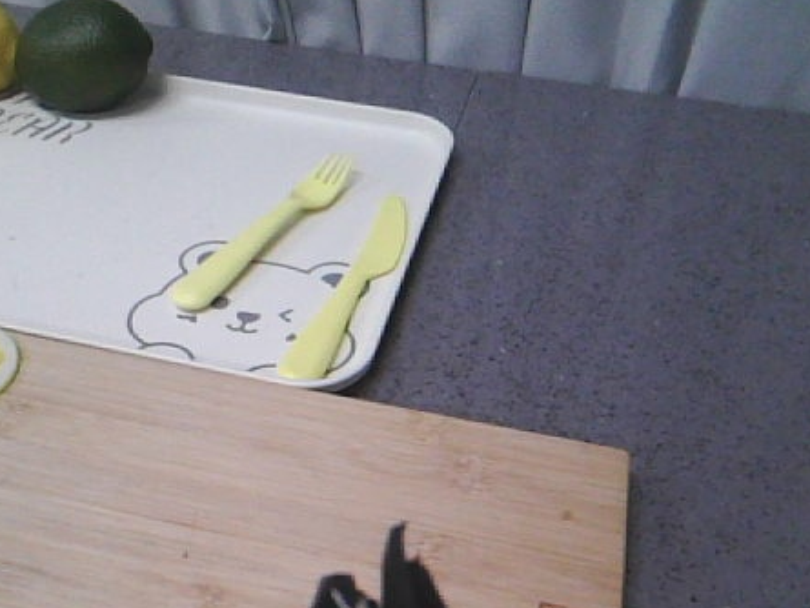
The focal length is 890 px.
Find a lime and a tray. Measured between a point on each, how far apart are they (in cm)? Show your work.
Lime: pixel (84, 50), depth ≈ 54.9 cm
Tray: pixel (20, 215), depth ≈ 50.7 cm
Offset across the image ≈ 11.2 cm
Depth offset = 54.9 − 50.7 = 4.2 cm
Straight-line distance = √(offset across the image² + depth offset²) = √(11.2² + 4.2²) = 12.0 cm
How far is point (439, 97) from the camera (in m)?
0.628
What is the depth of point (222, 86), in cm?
60.7
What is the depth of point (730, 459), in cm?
39.1
